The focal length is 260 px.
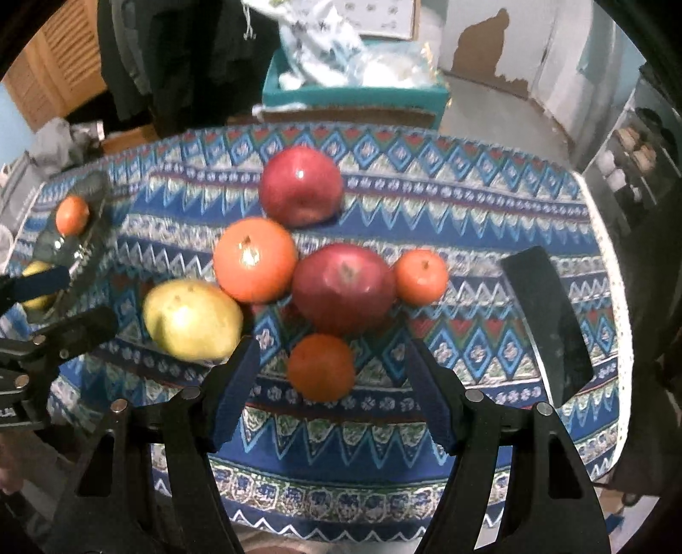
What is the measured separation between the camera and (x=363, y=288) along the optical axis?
161mm

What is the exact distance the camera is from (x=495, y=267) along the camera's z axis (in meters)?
0.219

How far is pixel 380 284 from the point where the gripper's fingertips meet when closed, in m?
0.054

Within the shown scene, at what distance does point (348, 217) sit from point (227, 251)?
12.0cm

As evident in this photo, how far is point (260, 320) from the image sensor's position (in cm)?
20.8

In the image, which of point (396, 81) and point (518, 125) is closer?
point (396, 81)

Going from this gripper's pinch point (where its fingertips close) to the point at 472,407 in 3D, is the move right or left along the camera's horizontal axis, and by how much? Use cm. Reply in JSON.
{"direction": "right", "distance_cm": 4.3}

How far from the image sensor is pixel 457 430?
0.197 ft

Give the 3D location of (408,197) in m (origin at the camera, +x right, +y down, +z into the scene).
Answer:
(0.079, -0.079, 0.250)

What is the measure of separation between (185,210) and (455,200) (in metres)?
0.283

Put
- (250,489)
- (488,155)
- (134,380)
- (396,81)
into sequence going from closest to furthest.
1. (250,489)
2. (134,380)
3. (488,155)
4. (396,81)

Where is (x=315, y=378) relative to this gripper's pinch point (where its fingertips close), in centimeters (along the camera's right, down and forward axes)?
(-1.0, 2.7, 2.4)

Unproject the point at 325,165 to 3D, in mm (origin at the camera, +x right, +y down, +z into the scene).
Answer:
(-3, -84, 190)

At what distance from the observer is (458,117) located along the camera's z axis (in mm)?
895

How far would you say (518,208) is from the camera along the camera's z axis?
240mm

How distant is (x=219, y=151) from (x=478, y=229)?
0.304 meters

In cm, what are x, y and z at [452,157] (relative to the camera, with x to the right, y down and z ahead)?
(14.0, -13.5, 25.4)

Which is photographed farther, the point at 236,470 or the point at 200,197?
the point at 200,197

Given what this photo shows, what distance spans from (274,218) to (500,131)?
1.205 m

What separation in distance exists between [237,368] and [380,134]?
27.6cm

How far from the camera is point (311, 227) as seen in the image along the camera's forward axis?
24.2 centimetres

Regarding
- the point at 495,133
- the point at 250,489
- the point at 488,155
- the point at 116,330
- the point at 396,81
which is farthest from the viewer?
the point at 495,133

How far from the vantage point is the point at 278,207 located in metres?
0.201

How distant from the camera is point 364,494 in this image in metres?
0.130

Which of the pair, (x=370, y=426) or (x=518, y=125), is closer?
(x=370, y=426)

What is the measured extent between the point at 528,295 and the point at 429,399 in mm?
192

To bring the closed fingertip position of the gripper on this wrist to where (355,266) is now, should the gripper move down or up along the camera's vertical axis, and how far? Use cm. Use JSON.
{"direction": "up", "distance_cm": 4.3}
